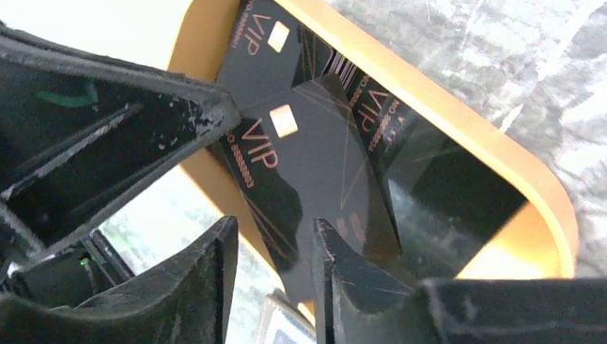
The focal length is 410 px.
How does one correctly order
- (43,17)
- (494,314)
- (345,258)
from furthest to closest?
(43,17) > (345,258) > (494,314)

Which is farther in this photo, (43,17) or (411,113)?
(43,17)

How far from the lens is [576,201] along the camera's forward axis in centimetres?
14.6

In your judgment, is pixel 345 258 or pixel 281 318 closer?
pixel 345 258

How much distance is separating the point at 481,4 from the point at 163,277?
14.3 centimetres

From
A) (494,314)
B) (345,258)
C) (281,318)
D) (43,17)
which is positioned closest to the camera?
(494,314)

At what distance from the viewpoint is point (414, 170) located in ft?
0.559

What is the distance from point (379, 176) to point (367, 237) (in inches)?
1.08

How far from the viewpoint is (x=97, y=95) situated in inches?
4.97

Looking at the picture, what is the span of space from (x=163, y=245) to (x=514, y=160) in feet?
0.883

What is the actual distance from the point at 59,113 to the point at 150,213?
21.0cm

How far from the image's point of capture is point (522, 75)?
148 mm

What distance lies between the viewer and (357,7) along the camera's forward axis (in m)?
0.181

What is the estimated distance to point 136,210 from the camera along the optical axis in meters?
0.333

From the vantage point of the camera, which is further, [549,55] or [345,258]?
[549,55]

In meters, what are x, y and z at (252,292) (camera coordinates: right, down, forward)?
(-0.034, 0.079, 0.264)

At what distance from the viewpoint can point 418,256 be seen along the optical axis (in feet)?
0.586

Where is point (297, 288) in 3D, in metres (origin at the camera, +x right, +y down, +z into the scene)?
(-0.003, 0.051, 0.180)

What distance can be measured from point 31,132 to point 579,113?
0.178 meters

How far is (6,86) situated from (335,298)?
0.359 ft

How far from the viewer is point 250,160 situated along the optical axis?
0.169 m

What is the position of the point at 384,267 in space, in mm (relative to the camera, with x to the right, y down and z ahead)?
(37, 43, 187)

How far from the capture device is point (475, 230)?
0.162 meters
